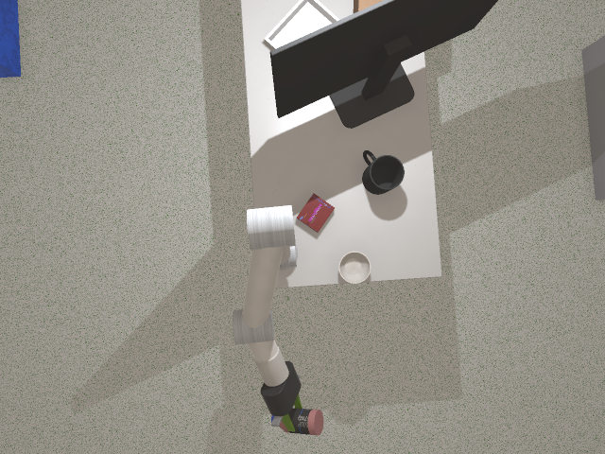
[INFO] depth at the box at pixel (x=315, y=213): 108 cm
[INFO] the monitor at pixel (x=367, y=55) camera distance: 86 cm
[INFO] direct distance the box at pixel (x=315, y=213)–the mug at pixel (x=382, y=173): 22 cm
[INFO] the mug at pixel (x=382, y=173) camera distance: 111 cm
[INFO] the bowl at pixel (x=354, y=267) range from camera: 110 cm
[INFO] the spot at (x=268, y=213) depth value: 64 cm
